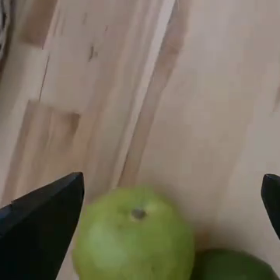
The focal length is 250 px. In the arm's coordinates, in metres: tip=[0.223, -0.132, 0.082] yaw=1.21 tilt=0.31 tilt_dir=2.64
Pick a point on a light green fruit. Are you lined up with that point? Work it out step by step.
Light green fruit: at (133, 233)
Spot straight below the gripper: (162, 160)
Error right in the picture ≈ -0.023 m
Error up in the picture ≈ -0.039 m
Picture right, in the arm's axes = (cos(yaw), sin(yaw)) = (cos(1.21), sin(1.21)) = (0.353, 0.936)
Picture up, in the arm's axes = (-sin(yaw), cos(yaw)) = (-0.936, 0.353)
Move = error right · picture right + error up · picture up = -0.023 · (0.353, 0.936) + (-0.039) · (-0.936, 0.353) = (0.028, -0.035) m
Target = tip + move = (0.223, -0.132) + (0.028, -0.035) = (0.251, -0.167) m
Length of the move = √(0.028² + (-0.035)²) = 0.045 m
Lined up (within 0.02 m)? 0.045 ≥ 0.02, so no
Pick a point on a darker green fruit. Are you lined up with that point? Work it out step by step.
Darker green fruit: at (232, 266)
Spot straight below the gripper: (162, 160)
Error right in the picture ≈ 0.046 m
Error up in the picture ≈ -0.071 m
Picture right, in the arm's axes = (cos(yaw), sin(yaw)) = (cos(1.21), sin(1.21)) = (0.353, 0.936)
Picture up, in the arm's axes = (-sin(yaw), cos(yaw)) = (-0.936, 0.353)
Move = error right · picture right + error up · picture up = 0.046 · (0.353, 0.936) + (-0.071) · (-0.936, 0.353) = (0.083, 0.018) m
Target = tip + move = (0.223, -0.132) + (0.083, 0.018) = (0.306, -0.114) m
Length of the move = √(0.083² + 0.018²) = 0.085 m
Lined up (within 0.02 m)? 0.085 ≥ 0.02, so no
